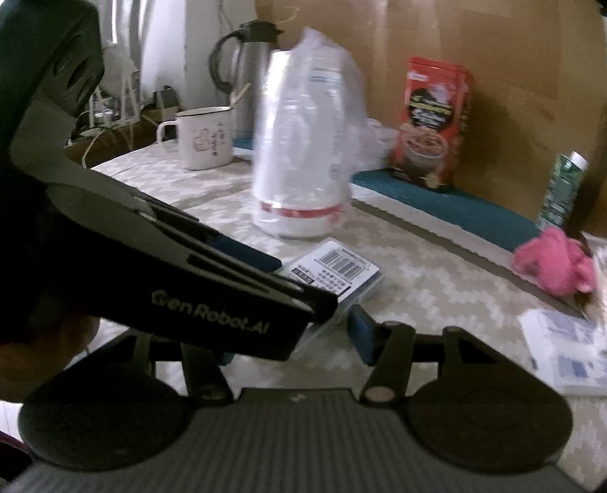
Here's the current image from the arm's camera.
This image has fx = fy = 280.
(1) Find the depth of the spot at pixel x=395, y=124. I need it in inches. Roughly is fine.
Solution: That's 18 inches.
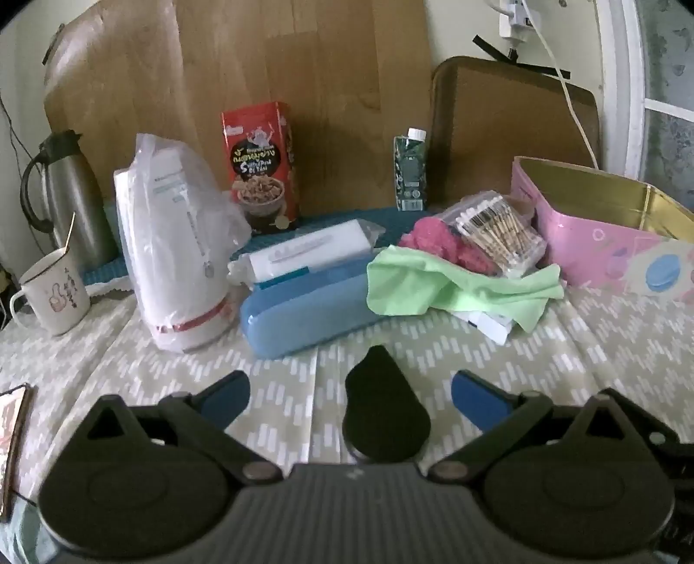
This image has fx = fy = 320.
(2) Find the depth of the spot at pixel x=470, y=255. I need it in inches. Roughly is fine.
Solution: That's 9 inches.
